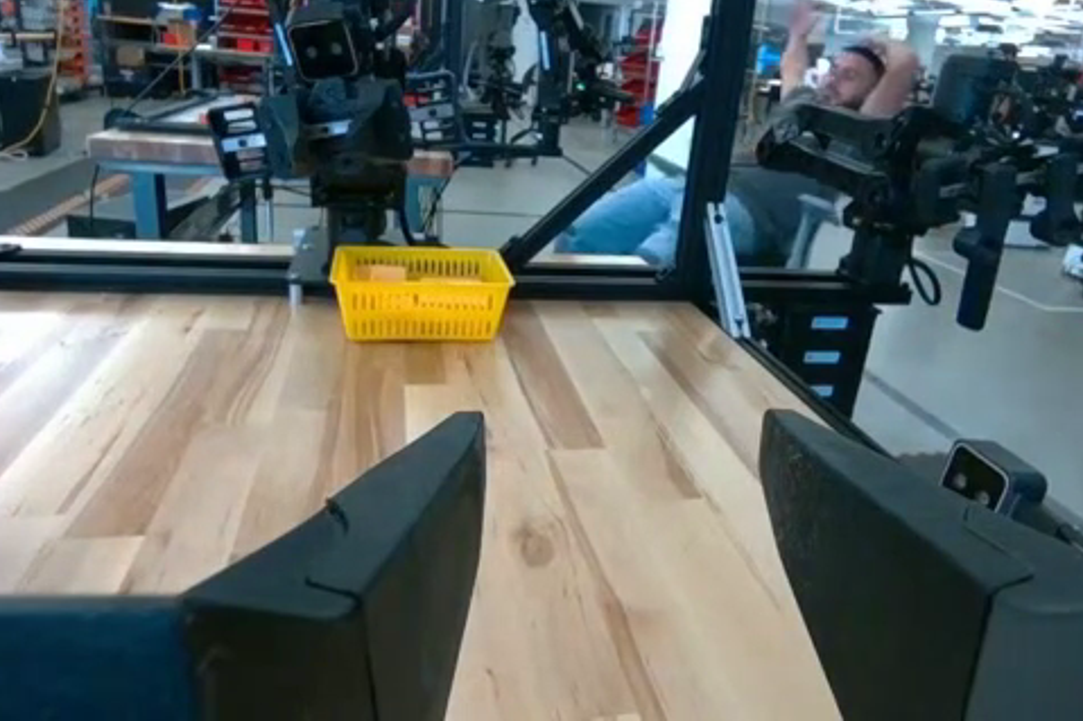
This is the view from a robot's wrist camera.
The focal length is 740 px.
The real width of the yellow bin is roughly 14.1cm.
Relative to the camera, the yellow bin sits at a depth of 62.8cm.
